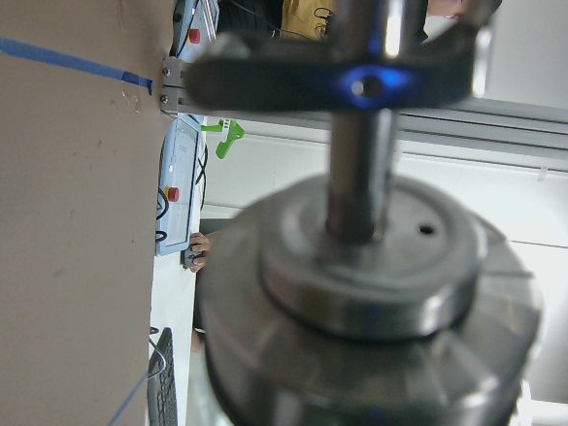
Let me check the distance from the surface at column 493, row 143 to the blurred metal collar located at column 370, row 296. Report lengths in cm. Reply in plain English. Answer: The blurred metal collar located at column 370, row 296 lies at a distance from the surface at column 493, row 143 of about 51.8 cm.
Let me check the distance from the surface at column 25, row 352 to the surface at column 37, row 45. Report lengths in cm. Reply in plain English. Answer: The surface at column 37, row 45 lies at a distance from the surface at column 25, row 352 of about 22.9 cm.
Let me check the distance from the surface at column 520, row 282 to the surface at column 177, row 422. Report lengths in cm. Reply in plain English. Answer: The surface at column 177, row 422 lies at a distance from the surface at column 520, row 282 of about 133.0 cm.
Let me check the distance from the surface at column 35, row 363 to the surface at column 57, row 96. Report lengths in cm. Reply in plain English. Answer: The surface at column 57, row 96 lies at a distance from the surface at column 35, row 363 of about 21.3 cm.
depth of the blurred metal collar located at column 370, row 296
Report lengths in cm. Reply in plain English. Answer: In this image, the depth of the blurred metal collar located at column 370, row 296 is roughly 9.9 cm.
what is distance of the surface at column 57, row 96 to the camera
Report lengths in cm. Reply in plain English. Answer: Measured from the camera, the surface at column 57, row 96 is 34.8 cm away.
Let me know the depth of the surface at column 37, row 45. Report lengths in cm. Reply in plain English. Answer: The picture puts the surface at column 37, row 45 at a depth of 31.5 cm.
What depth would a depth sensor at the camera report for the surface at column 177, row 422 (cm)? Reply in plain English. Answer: The estimated depth of the surface at column 177, row 422 from the camera is 126.4 cm.
